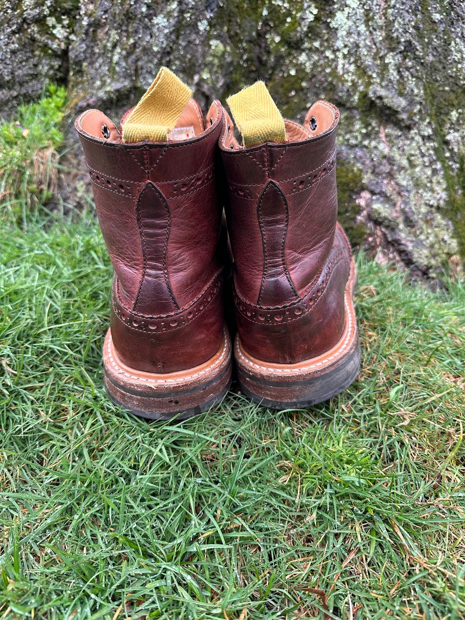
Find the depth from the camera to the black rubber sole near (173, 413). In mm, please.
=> 379 millimetres.
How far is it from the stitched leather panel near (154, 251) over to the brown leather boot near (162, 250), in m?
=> 0.005 metres.
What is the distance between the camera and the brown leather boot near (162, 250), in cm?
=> 34.1 centimetres.
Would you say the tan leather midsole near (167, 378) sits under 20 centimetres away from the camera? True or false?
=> False.
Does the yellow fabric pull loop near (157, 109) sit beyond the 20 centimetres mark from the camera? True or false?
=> True.
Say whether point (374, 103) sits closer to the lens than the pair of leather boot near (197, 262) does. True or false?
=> False.
